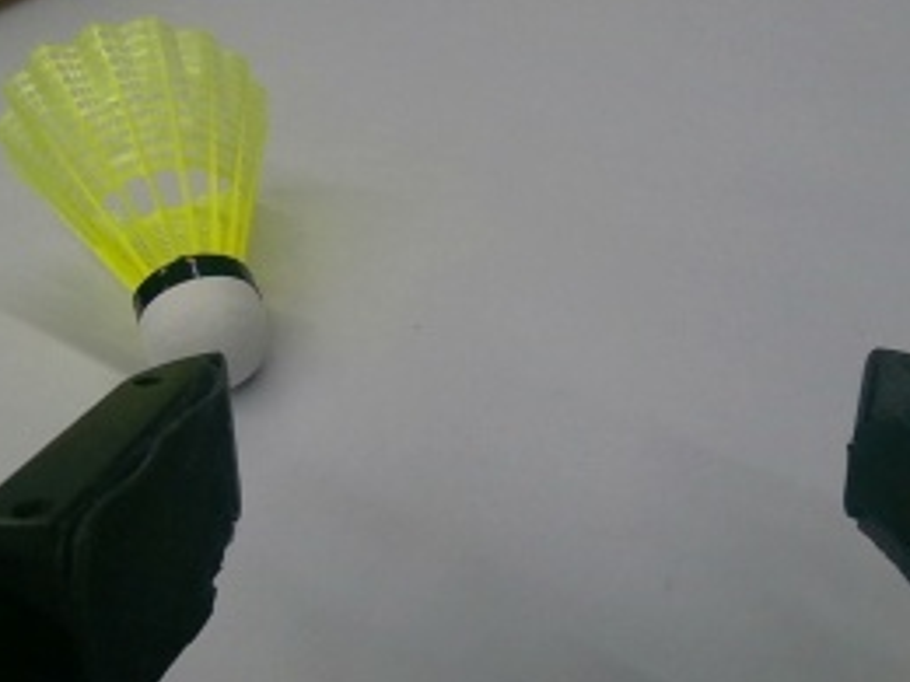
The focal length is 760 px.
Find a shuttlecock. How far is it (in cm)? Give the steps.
Location: (131, 127)
Edges: (75, 39), (262, 301)
Span in the image = √((262 - 75)² + (301 - 39)²) = 322 px
Real span ≈ 7.2 cm
Distance from the camera = focal length · real span / span in the image = 760 · 7.2 / 322 = 17.0 cm
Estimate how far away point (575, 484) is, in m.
0.15
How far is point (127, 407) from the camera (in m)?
0.08
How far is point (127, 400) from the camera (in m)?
0.08
